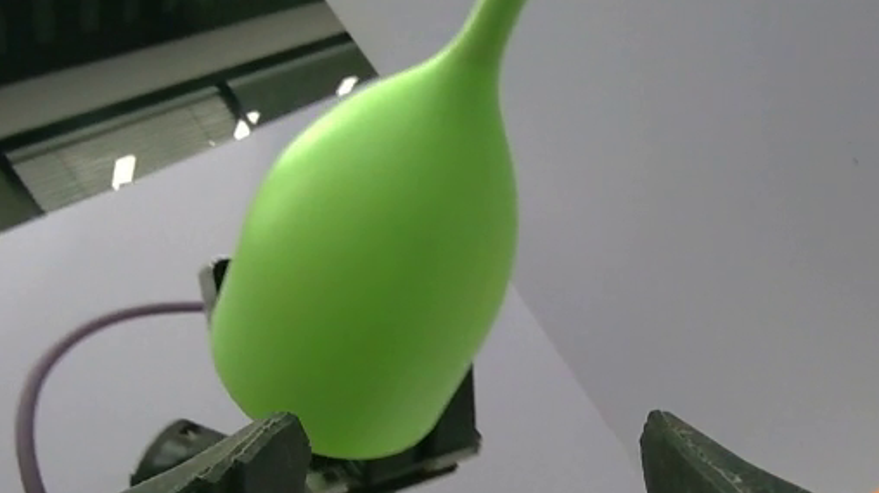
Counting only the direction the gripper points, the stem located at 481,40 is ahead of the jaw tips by 3 inches.
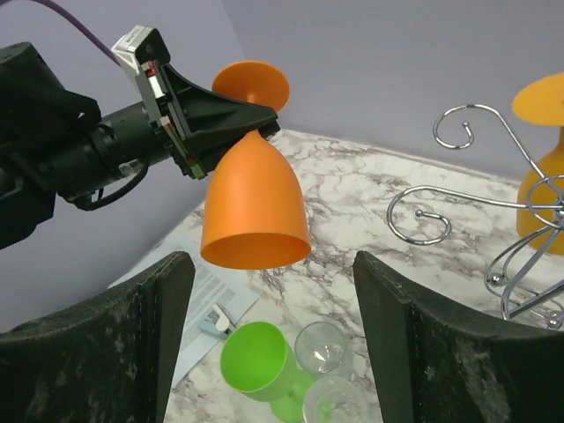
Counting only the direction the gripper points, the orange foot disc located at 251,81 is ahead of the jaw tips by 8 inches.
